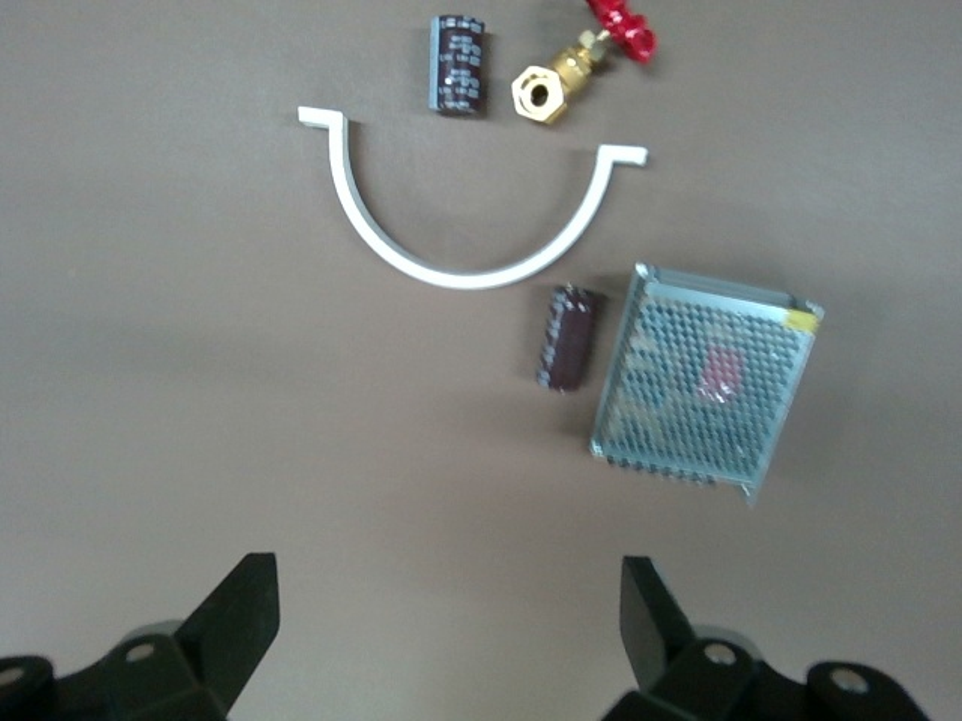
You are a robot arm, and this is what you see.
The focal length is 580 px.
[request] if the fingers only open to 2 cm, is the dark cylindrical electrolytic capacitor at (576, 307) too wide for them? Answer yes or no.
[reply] yes
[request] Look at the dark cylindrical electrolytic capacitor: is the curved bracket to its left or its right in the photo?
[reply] left
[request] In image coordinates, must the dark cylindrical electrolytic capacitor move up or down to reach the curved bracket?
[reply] up
